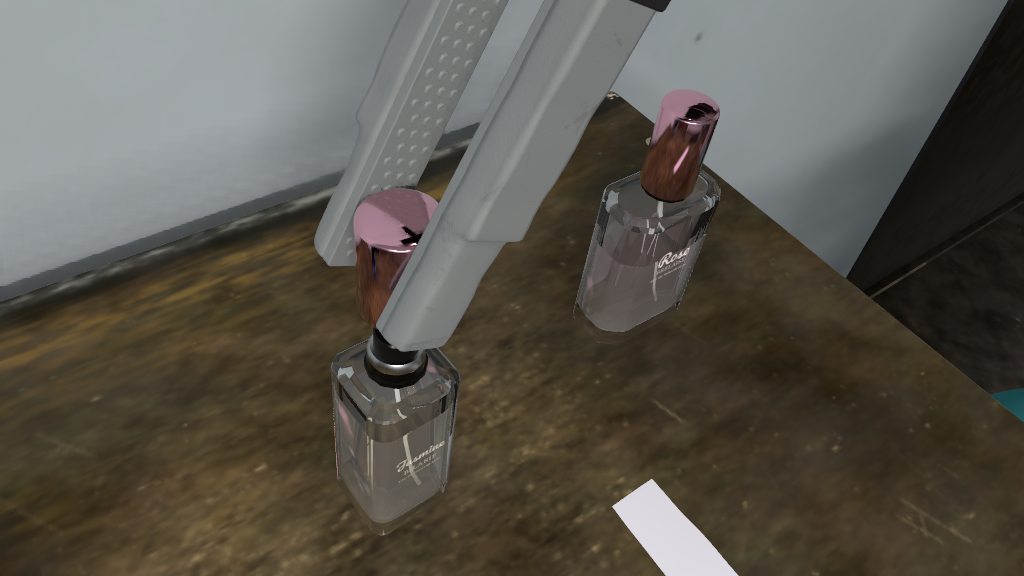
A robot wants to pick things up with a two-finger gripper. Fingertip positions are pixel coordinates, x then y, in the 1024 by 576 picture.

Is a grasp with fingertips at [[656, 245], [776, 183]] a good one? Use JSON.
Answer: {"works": false, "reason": "slips"}

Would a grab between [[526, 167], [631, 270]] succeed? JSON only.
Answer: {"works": false, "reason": "misses"}

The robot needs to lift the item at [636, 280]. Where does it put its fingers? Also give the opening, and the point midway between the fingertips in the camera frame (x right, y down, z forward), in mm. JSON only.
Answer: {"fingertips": [[617, 128], [729, 216]], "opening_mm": 60, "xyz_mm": [60, -44, 323]}

